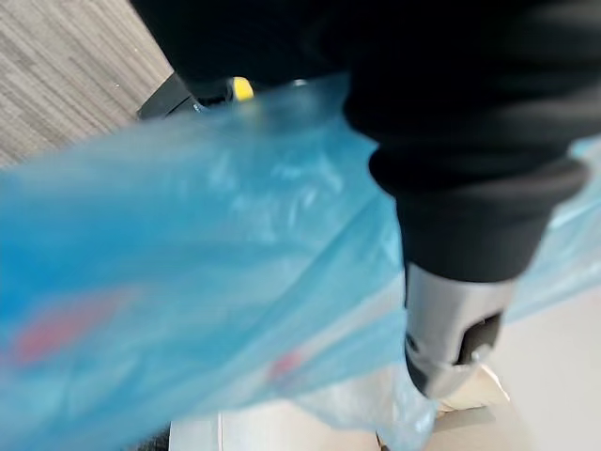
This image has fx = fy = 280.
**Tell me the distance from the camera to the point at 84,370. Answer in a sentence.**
The point at 84,370 sits about 120 mm away.

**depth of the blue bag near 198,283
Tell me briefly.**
Roughly 119 mm from the viewpoint.

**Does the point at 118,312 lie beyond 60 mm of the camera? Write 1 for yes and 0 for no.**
1

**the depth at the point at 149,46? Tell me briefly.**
1495 mm, roughly.

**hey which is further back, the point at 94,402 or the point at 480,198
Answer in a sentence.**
The point at 94,402 lies farther out.

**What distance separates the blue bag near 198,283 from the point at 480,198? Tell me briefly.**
Straight line: 107 mm.

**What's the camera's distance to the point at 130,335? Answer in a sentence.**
I'd estimate 123 mm.

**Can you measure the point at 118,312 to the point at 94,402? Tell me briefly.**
48 mm

